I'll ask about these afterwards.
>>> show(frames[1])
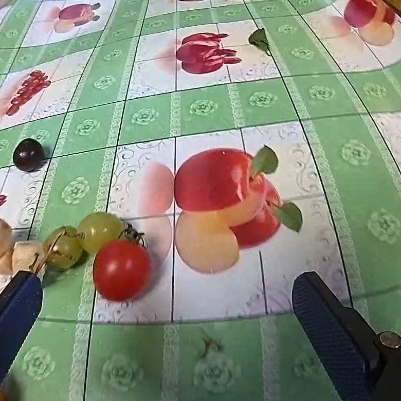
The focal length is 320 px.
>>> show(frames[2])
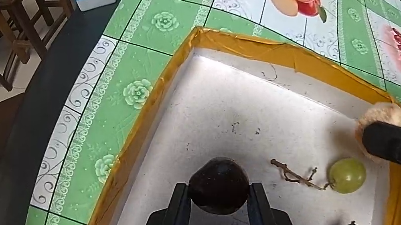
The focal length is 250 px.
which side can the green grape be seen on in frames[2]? right
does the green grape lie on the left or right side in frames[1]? left
